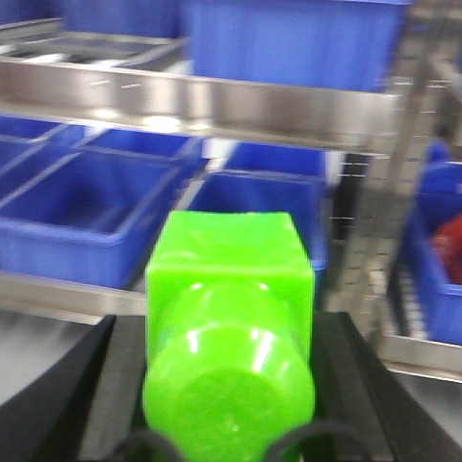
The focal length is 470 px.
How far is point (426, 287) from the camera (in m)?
1.144
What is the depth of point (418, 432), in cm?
7.8
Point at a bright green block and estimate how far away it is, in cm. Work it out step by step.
Location: (229, 290)
Opposite edges: (146, 336), (311, 336)
Apparent size = 311 - 146 = 165 px
Real size ≈ 3.6 cm
Distance = focal length · real size / apparent size = 470 · 3.6 / 165 = 10.3 cm
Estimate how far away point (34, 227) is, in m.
1.121
